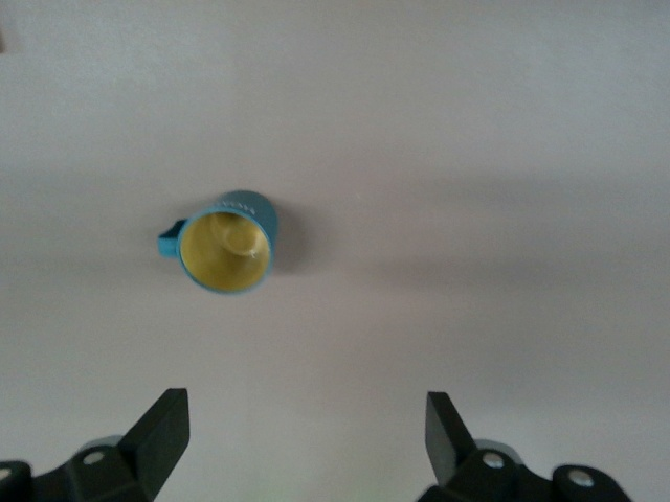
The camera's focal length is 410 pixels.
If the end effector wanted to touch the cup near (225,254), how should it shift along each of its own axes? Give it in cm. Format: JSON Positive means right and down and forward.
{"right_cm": -10.9, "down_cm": -2.5, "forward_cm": 28.6}
